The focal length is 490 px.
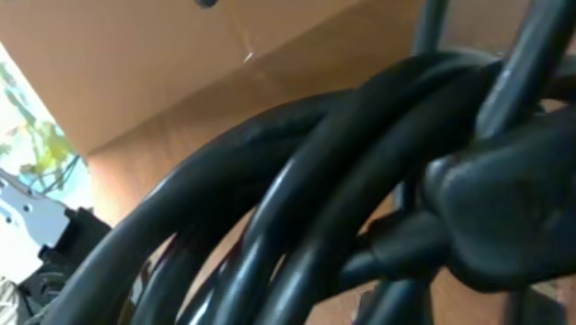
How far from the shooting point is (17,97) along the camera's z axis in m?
2.277

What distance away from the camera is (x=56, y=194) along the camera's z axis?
7.626 ft

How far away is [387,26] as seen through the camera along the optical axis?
35.71 inches

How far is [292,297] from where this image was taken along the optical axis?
0.306 ft

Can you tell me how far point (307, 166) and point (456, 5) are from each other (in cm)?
87.3

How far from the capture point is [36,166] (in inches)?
97.17

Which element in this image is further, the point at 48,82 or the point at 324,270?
the point at 48,82

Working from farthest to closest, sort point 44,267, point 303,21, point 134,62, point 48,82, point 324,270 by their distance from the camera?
point 303,21
point 134,62
point 48,82
point 44,267
point 324,270

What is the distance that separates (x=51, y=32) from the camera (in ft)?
2.686

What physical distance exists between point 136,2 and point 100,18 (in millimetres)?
73

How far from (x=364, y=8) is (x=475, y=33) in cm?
29.6

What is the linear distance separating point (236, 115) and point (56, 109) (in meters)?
0.354

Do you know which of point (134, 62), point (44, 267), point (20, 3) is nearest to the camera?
point (44, 267)

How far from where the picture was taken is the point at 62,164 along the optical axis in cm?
250.0

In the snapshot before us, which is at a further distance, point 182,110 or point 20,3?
point 182,110

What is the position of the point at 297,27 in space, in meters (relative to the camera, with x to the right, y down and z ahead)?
(0.017, -0.283, 1.021)

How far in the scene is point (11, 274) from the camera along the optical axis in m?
0.385

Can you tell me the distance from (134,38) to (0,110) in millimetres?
1797

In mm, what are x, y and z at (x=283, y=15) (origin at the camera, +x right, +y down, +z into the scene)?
(-11, -302, 996)

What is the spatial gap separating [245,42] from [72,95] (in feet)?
1.177

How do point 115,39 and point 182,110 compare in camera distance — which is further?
point 182,110

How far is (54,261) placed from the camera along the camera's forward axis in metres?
0.394

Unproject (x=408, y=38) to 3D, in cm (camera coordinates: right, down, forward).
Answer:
(20.0, -21.0, 84.0)
